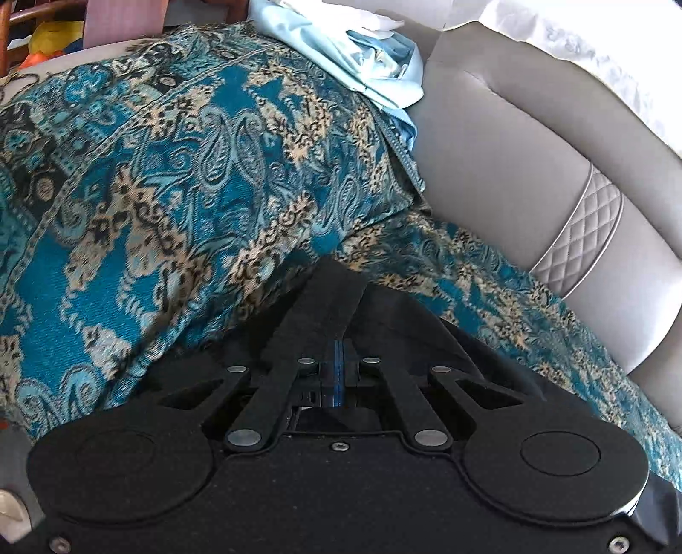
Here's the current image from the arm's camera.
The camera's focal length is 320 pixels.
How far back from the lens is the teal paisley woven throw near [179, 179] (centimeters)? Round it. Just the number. 20
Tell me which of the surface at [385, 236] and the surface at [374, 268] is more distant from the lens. surface at [385, 236]
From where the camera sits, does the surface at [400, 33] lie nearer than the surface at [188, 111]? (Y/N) N.
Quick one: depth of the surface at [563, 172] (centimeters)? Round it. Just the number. 41
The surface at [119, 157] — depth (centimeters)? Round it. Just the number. 16
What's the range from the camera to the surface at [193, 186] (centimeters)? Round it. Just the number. 20
